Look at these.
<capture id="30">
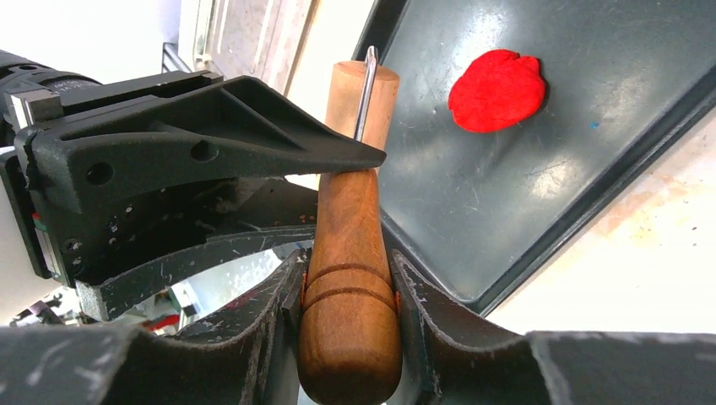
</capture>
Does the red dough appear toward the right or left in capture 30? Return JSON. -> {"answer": "right"}
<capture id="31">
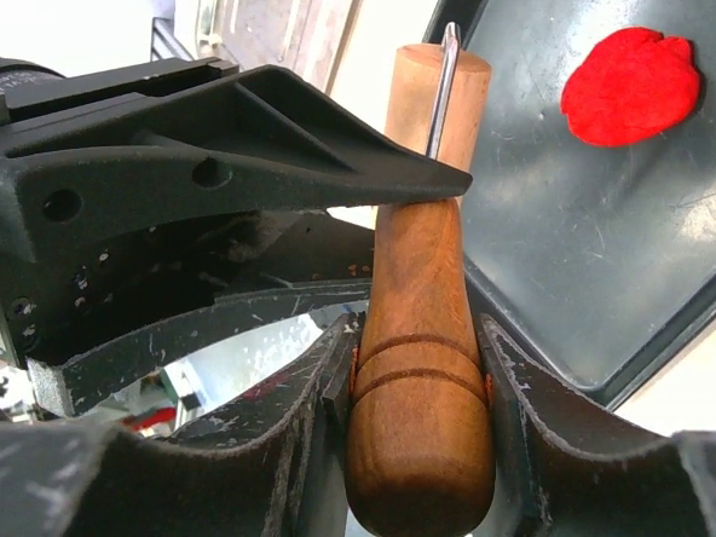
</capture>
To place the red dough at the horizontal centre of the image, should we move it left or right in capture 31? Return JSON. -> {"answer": "left"}
